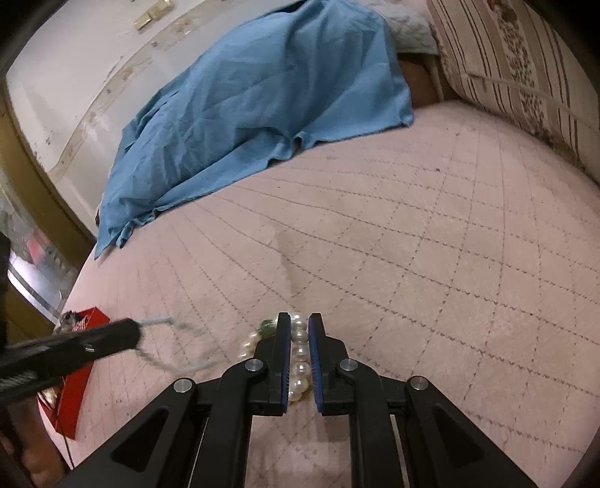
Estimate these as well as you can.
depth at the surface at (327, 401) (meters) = 0.066
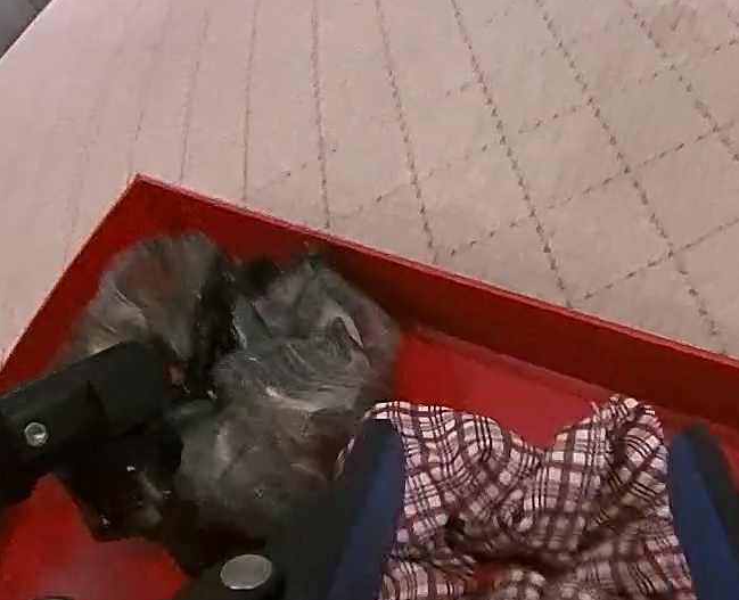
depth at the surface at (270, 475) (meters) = 0.150
